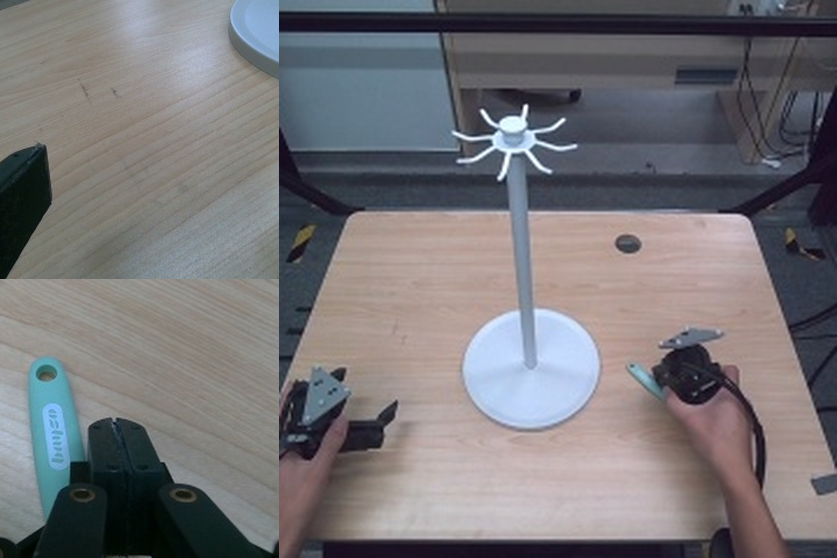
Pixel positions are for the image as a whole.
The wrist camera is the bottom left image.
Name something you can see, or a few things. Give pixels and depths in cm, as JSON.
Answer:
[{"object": "handle", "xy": [53, 431], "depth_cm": 10.1}]

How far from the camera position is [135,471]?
0.076m

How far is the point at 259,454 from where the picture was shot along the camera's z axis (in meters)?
0.123

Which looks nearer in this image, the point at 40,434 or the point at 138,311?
the point at 40,434

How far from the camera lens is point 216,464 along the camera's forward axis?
0.388 feet

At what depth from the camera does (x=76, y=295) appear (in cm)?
13.8

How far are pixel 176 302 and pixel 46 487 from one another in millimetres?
101

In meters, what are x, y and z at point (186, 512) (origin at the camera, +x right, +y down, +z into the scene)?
(0.010, 0.020, 0.067)

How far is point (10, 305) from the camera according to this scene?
0.426 feet

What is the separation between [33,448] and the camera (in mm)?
105

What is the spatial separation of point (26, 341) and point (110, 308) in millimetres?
40

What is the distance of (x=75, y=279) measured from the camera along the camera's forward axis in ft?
0.465

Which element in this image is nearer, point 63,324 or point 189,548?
point 189,548

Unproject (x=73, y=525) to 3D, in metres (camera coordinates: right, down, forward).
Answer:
(-0.013, 0.021, 0.059)

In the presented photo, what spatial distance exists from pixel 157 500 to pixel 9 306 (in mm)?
108

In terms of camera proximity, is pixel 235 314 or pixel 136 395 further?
pixel 235 314

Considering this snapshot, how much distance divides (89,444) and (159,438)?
0.038 metres

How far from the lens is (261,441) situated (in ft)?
0.411
